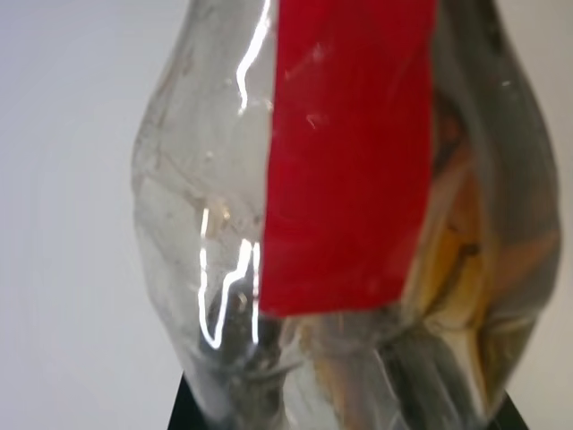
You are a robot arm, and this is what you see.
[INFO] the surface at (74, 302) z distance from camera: 29.6 cm
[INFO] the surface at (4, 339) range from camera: 29.2 cm
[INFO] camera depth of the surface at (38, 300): 29.6 cm
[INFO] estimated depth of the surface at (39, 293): 29.6 cm
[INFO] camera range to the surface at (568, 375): 28.3 cm
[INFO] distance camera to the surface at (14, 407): 29.0 cm
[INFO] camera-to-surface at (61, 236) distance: 29.7 cm
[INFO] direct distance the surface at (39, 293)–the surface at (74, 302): 3.1 cm
